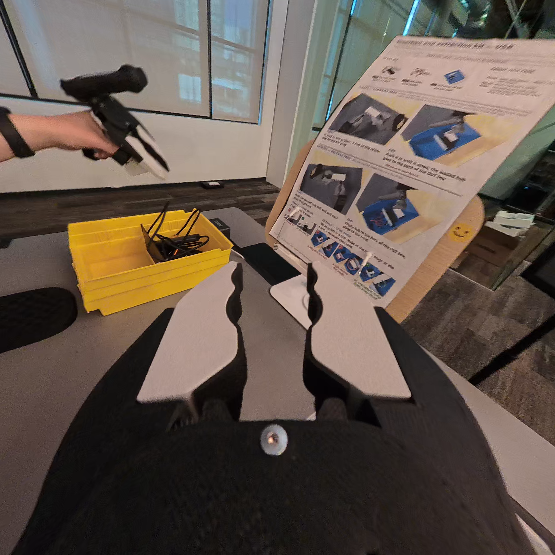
How far off is the instruction sheet at (420, 168) from whoever took this picture in mm? Answer in a sentence.
The picture puts the instruction sheet at (420, 168) at a depth of 337 millimeters.

Estimate the distance that separates the instruction sheet at (420, 168) and the spot at (300, 391). (Unit: mm) Answer in a sentence.
From the instruction sheet at (420, 168) to the spot at (300, 391) it is 399 millimeters.

From the camera's point of view, which is nearer: the spot at (300, 391) or the spot at (442, 402)? Answer in a sentence.
In the depth comparison of the spot at (300, 391) and the spot at (442, 402), the closer one is the spot at (442, 402).

